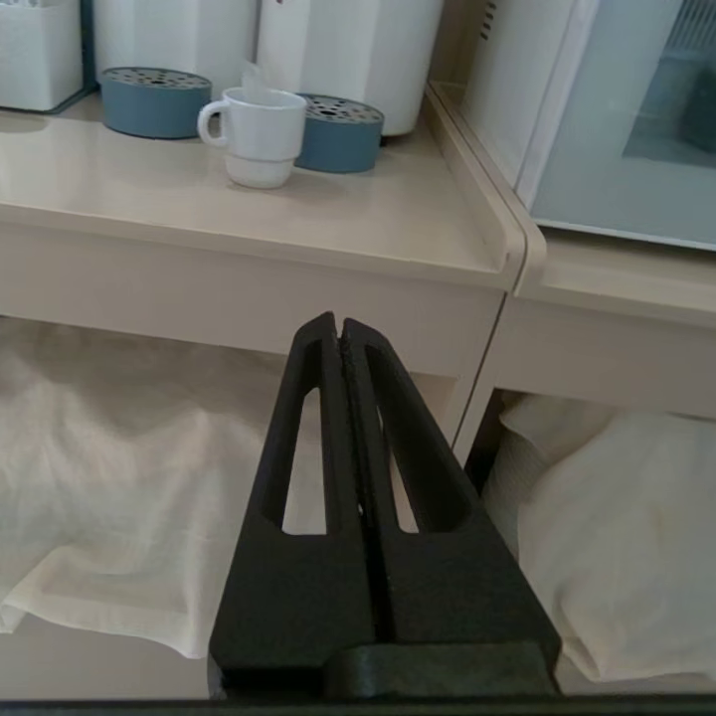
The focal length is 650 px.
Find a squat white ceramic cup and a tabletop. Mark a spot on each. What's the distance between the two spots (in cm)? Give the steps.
Squat white ceramic cup: pixel (257, 134), depth ≈ 54.8 cm
Tabletop: pixel (64, 189), depth ≈ 52.9 cm
Offset across the image ≈ 16.6 cm
Depth offset = 54.8 - 52.9 = 1.9 cm
Distance = √(offset across the image² + depth offset²) = √(16.6² + 1.9²) = 16.7 cm
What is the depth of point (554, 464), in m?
0.74
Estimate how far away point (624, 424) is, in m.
0.69
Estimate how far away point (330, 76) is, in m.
0.70
